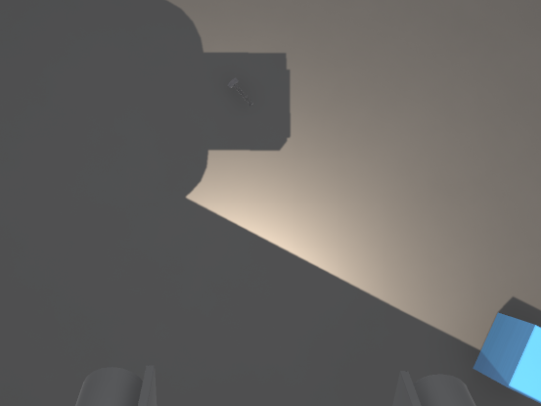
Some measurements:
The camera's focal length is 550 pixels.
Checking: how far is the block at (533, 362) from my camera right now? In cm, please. 33.7 cm
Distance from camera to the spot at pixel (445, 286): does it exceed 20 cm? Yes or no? yes
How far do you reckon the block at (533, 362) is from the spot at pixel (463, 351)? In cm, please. 4.7 cm
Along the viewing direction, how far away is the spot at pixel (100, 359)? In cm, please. 33.8 cm
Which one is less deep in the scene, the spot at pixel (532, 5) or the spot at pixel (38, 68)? the spot at pixel (38, 68)
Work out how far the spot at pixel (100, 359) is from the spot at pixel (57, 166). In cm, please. 12.4 cm
